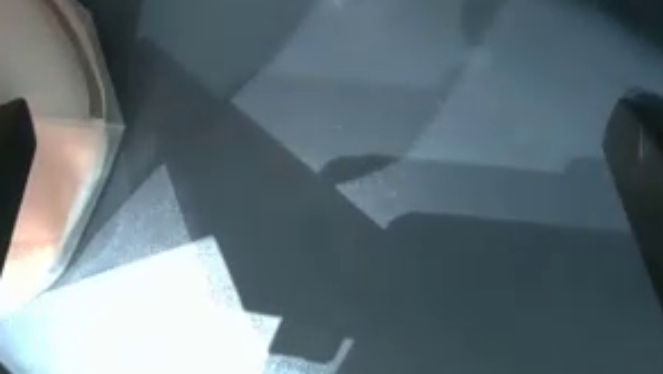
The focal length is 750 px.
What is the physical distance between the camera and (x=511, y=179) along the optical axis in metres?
0.136

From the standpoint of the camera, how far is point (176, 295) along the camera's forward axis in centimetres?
15.6

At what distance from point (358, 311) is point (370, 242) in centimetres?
1.3

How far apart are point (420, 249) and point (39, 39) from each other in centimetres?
7.8

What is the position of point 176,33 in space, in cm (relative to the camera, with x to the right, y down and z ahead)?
(-3.3, -3.2, 15.3)

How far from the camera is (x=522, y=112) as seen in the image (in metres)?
0.136

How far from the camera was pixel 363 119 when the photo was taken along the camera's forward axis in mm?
142

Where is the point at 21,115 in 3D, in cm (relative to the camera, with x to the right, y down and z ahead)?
(-4.9, -1.1, 11.4)

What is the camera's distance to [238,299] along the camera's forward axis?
15.2cm

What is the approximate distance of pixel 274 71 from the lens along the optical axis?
0.146 metres

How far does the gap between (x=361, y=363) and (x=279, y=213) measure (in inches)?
1.27

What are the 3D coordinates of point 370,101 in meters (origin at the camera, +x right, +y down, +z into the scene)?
(0.006, -0.016, 0.141)

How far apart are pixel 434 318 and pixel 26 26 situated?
0.089 meters

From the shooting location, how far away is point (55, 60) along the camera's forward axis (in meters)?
0.133

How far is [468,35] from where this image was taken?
13.8cm

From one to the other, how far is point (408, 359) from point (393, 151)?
0.125ft

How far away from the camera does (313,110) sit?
5.67 inches

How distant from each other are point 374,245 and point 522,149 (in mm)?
31
